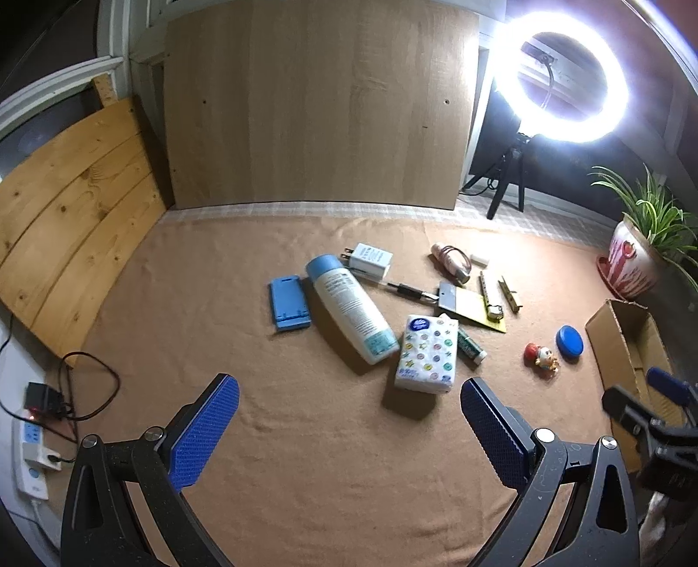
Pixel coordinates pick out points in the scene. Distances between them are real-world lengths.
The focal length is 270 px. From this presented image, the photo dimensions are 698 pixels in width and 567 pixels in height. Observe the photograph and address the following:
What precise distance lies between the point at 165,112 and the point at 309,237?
471 mm

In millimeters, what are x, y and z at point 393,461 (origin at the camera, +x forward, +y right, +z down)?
(211, 41, 151)

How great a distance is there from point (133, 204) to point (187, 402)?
0.44 metres

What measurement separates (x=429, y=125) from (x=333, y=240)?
27.1 cm

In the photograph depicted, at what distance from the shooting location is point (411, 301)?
335 mm

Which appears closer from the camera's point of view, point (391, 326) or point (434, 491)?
point (434, 491)

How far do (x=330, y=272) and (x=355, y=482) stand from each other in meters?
0.23

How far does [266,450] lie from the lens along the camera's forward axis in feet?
0.69

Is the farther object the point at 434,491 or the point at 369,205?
the point at 369,205

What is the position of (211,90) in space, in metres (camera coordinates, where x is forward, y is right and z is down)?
(0.369, -0.277, -0.413)

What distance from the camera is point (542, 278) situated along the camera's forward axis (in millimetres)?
385

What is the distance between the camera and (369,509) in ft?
0.59

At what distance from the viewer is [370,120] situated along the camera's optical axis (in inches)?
15.93

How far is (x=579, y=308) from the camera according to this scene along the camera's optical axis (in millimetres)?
345

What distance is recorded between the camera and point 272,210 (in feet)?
1.49

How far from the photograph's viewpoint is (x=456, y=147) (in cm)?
40.5

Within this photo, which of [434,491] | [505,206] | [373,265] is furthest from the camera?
[505,206]
